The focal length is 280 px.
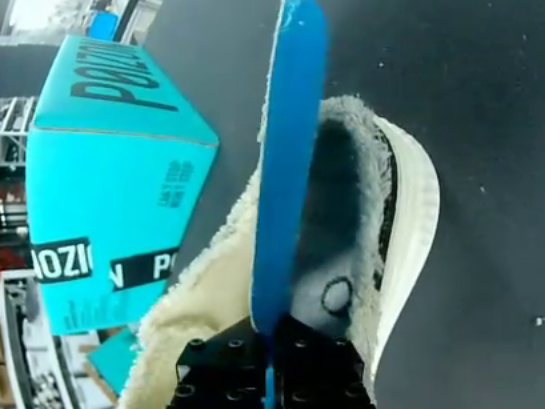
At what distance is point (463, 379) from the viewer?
0.318ft

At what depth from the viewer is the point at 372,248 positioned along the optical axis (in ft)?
0.382

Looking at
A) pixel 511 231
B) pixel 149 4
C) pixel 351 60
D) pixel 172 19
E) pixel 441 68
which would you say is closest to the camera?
pixel 511 231

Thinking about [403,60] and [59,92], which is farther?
[59,92]

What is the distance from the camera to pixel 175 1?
1.149 ft

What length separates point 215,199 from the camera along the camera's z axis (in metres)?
0.241

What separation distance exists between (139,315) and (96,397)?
1.760 m

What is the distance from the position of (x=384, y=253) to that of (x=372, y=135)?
54mm

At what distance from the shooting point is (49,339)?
1.353 m

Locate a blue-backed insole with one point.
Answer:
(285,143)

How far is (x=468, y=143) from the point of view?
0.105m

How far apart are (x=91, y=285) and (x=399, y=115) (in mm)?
305

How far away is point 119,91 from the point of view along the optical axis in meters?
0.216

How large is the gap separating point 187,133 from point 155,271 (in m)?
0.163

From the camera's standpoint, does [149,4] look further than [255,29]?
Yes

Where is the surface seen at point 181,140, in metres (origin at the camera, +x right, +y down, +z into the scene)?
(-0.070, -0.050, 0.206)

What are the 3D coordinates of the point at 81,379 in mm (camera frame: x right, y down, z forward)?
(-1288, 1164, 1298)

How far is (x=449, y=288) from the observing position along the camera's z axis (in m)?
0.110
